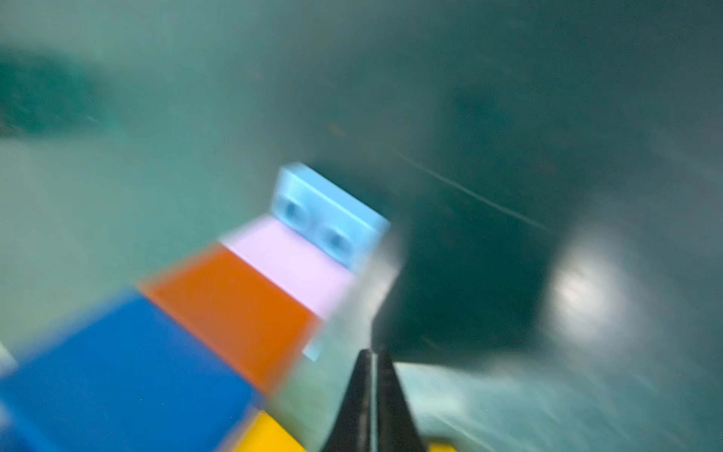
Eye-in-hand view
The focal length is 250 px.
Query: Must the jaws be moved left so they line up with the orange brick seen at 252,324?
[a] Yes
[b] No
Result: a
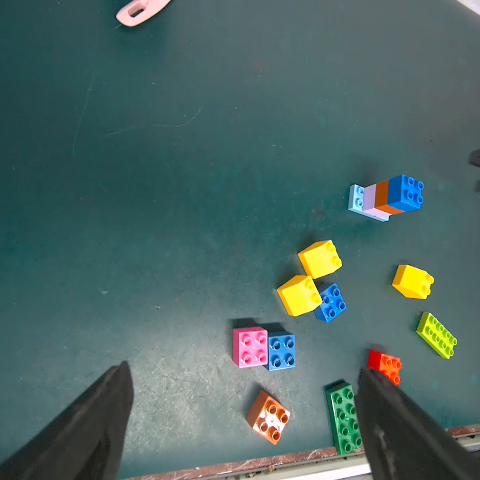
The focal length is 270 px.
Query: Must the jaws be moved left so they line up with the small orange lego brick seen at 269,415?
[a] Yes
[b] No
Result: b
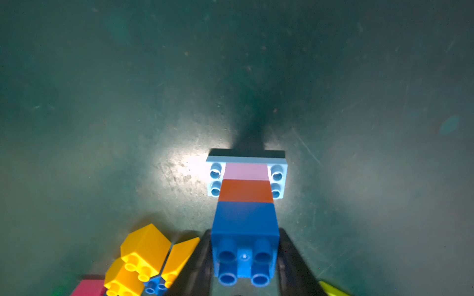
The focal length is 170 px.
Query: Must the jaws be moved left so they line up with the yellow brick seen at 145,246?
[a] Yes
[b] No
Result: a
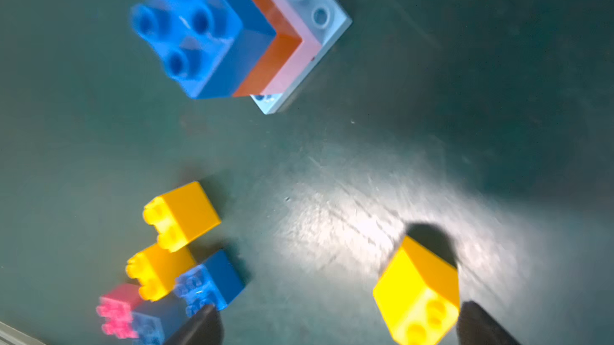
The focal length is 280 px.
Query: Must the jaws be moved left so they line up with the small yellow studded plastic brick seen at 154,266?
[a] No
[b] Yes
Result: b
